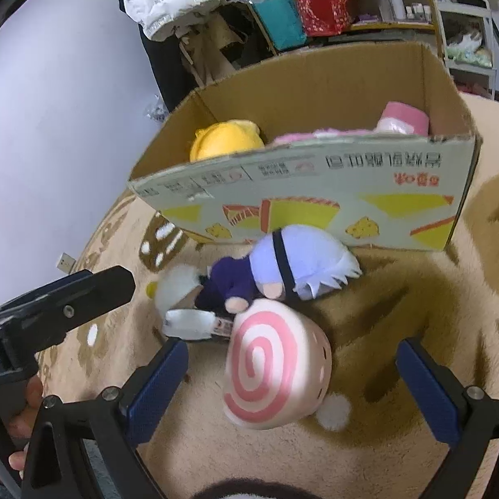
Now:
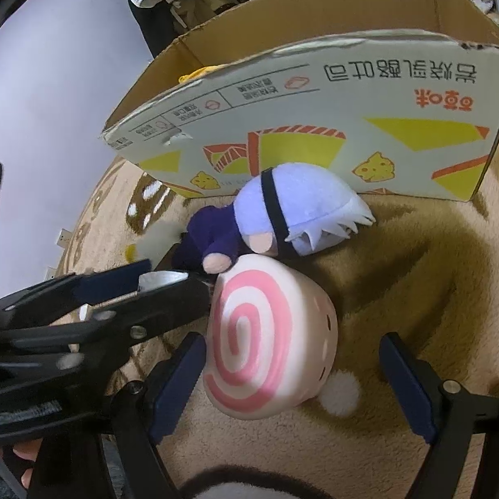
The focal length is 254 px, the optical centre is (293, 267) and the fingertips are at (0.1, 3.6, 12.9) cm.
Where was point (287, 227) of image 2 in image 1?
[294, 280]
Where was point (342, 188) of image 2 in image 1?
[336, 248]
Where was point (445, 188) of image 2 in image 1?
[422, 241]
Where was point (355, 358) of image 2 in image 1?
[347, 382]
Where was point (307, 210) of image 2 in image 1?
[309, 266]
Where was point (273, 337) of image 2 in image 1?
[282, 364]
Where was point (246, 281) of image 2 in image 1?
[260, 319]
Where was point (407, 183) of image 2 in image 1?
[389, 240]
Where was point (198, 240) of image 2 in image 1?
[220, 286]
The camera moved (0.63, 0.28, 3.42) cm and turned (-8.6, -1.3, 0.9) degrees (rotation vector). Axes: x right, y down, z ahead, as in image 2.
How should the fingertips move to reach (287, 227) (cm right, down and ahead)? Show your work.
In image 1: (294, 280)
Lens distortion: small
Without the rotation = (294, 280) rotated by (8.6, 1.3, -0.9) degrees = (300, 242)
Disparity in y = 242 − 227 = 15 px
Pixels from centre = 242 − 267 = -25 px
Depth = (focal length × move down − pixels from centre × move ahead) ÷ disparity = (254 × 0.28 − (-25) × 3.42) ÷ 15 = (71.12 − (-85.5)) ÷ 15 = 156.62 ÷ 15 = 10.4 cm
Right of the camera = (x − centre x) × depth ÷ focal length = (287 − 293) × 10.4 ÷ 254 = -0.2 cm
Down from the camera = (y − centre y) × depth ÷ focal length = (227 − 267) × 10.4 ÷ 254 = -1.6 cm
Offset = (right, down, depth) − fingertips = (-0.2, -1.6, 10.4) − (0.1, 3.6, 12.9) = (-0.3, -5.2, -2.5) cm
Is that point where the fingertips would close? no
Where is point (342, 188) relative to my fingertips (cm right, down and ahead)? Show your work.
In image 1: (336, 248)
Lens distortion: too large to triangulate
Depth ≈ 11.7 cm
Right of the camera ≈ 2.4 cm
Down from the camera ≈ -3.8 cm
Offset = (right, down, depth) − fingertips = (2.4, -3.8, 11.7) − (0.1, 3.6, 12.9) = (2.3, -7.4, -1.2) cm
Is that point where the fingertips would close? no
